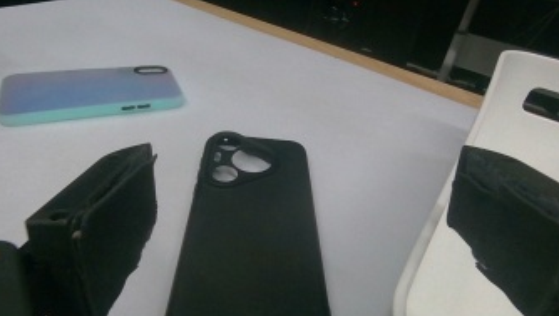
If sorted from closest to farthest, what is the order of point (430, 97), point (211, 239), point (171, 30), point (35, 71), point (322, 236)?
point (211, 239)
point (322, 236)
point (35, 71)
point (430, 97)
point (171, 30)

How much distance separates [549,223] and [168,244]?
0.183 m

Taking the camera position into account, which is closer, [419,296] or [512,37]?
[419,296]

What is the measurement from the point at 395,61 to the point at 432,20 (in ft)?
0.854

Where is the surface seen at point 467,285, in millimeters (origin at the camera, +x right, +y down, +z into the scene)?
(106, 72, 212)

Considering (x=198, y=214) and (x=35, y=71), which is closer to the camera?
(x=198, y=214)

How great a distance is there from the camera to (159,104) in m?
0.318

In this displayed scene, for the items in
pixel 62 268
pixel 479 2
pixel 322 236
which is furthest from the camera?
pixel 479 2

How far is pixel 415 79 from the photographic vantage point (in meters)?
0.500

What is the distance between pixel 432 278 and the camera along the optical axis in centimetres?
21.2

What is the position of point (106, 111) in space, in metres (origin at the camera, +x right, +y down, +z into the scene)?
(-0.146, -0.039, 0.298)

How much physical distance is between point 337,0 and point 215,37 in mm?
1669

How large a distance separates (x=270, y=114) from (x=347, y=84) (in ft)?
0.399

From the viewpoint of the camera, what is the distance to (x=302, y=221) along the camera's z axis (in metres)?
0.221

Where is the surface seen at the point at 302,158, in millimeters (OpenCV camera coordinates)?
(16, 0, 272)

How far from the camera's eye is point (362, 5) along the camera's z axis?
2.053m

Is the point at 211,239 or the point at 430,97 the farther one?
the point at 430,97

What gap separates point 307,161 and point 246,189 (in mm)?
57

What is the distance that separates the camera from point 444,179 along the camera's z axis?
11.53 inches

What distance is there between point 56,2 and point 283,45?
0.347 meters

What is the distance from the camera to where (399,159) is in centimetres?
30.7

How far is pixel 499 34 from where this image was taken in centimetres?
155.5

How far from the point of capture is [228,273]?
18.6 centimetres
